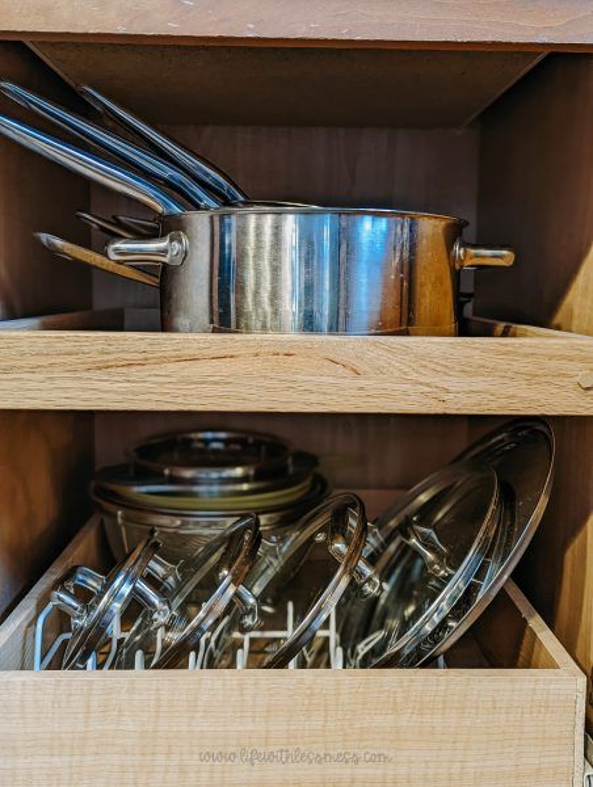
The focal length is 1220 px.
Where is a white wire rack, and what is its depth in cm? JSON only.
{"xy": [204, 645], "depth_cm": 104.8}
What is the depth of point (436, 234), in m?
0.982
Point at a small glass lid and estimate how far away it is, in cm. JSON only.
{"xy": [425, 559], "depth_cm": 108.5}
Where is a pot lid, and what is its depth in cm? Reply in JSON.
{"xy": [517, 518], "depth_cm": 102.4}
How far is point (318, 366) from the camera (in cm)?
91.4
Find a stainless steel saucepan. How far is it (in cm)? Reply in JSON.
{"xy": [307, 270], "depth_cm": 94.7}
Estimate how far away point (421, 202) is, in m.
1.366
